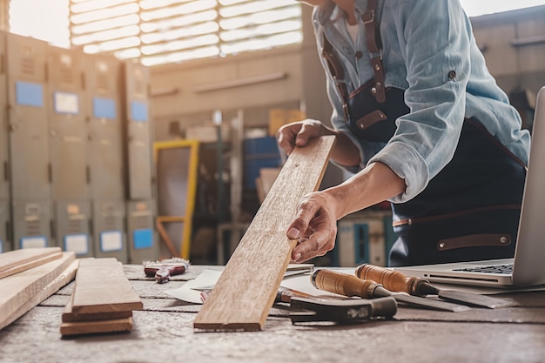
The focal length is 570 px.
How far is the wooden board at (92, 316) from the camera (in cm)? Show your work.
Endpoints: (62, 314), (132, 311)
Physical size ≈ 10.7 cm
Apparent size = √((132 − 62)² + (314 − 311)²) = 70 px
Distance from the camera = focal length × physical size ÷ apparent size = 570 × 10.7 ÷ 70 = 87.1 cm
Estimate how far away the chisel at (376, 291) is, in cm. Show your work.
Endpoints: (312, 274), (463, 311)
Physical size ≈ 28.6 cm
Apparent size = √((463 − 312)² + (311 − 274)²) = 155 px
Distance from the camera = focal length × physical size ÷ apparent size = 570 × 28.6 ÷ 155 = 105.2 cm
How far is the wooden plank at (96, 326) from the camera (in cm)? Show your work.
Endpoints: (59, 330), (133, 324)
Physical size ≈ 11.0 cm
Apparent size = √((133 − 59)² + (330 − 324)²) = 74 px
Distance from the camera = focal length × physical size ÷ apparent size = 570 × 11.0 ÷ 74 = 84.7 cm
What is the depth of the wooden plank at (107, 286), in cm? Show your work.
Endpoints: (72, 304), (142, 304)
Physical size ≈ 12.1 cm
Apparent size = 142 − 72 = 70 px
Distance from the camera = focal length × physical size ÷ apparent size = 570 × 12.1 ÷ 70 = 98.5 cm
